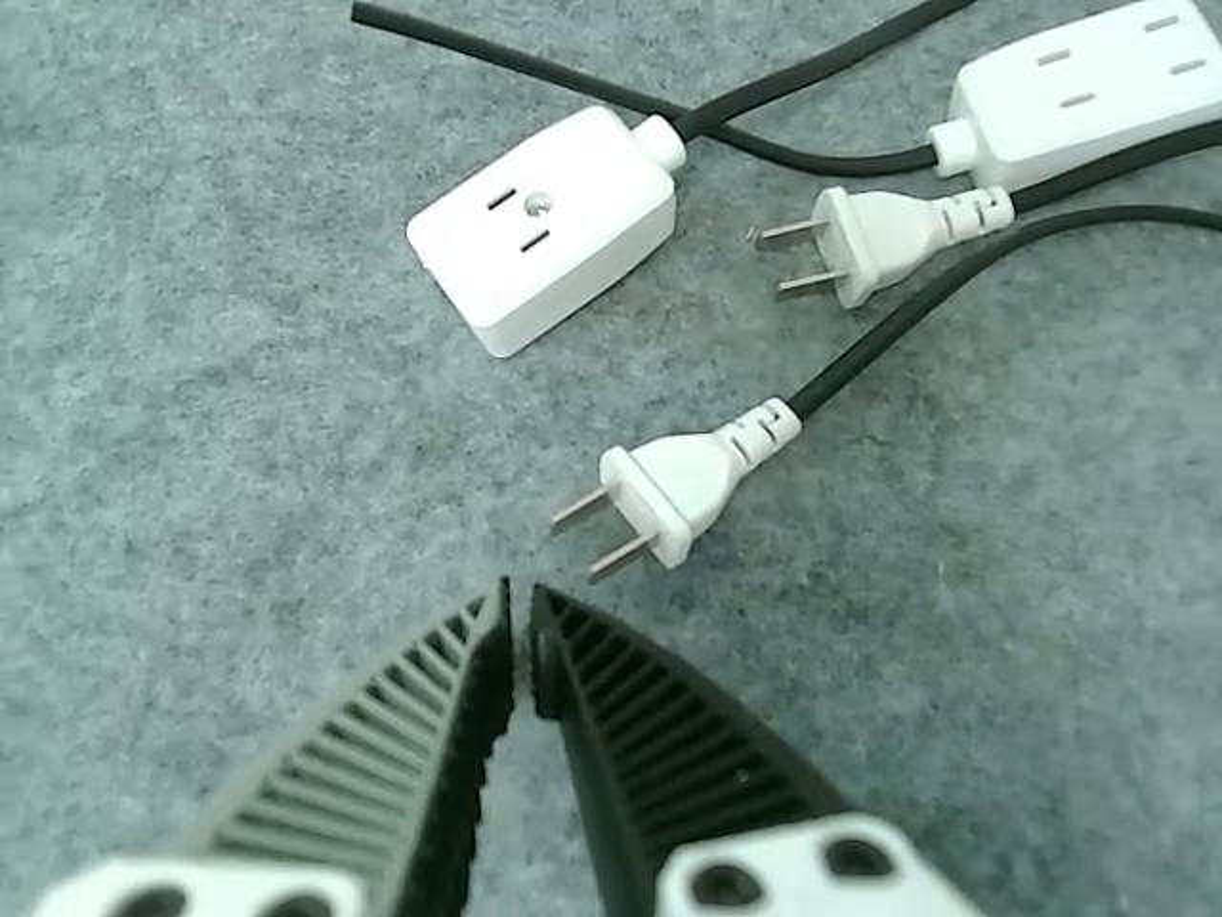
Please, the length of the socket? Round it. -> 0.05 m.
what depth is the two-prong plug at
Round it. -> 0.14 m.
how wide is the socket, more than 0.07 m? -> No.
